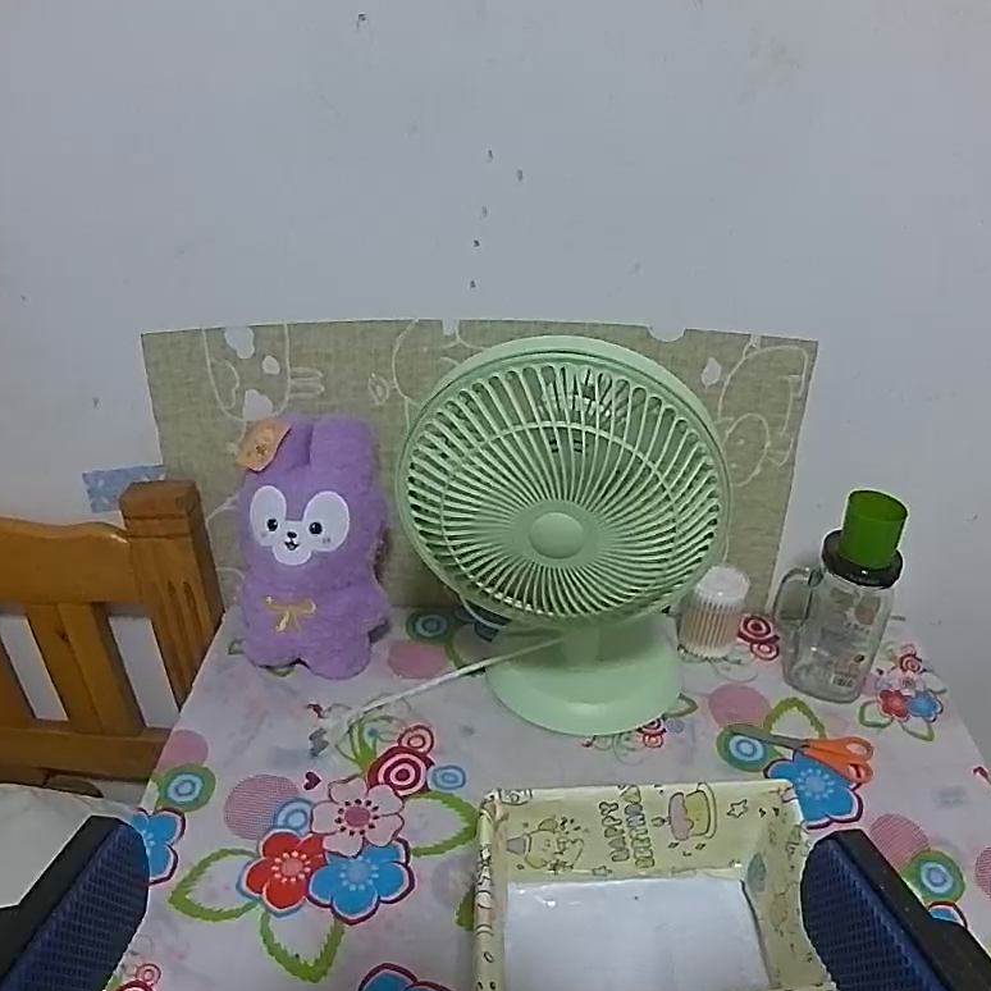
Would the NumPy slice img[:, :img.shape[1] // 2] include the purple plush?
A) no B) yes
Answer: B) yes
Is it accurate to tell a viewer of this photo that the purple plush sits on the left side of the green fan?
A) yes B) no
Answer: A) yes
